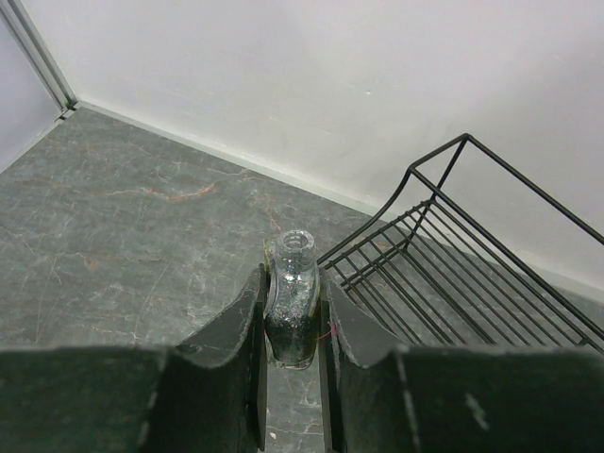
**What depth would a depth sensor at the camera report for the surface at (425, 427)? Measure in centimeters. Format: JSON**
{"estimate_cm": 3.5}

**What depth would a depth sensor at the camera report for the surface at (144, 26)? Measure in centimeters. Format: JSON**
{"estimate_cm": 54.2}

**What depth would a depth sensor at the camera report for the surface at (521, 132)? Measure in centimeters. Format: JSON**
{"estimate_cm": 43.1}

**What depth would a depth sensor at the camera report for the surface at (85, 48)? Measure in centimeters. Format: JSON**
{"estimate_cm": 63.2}

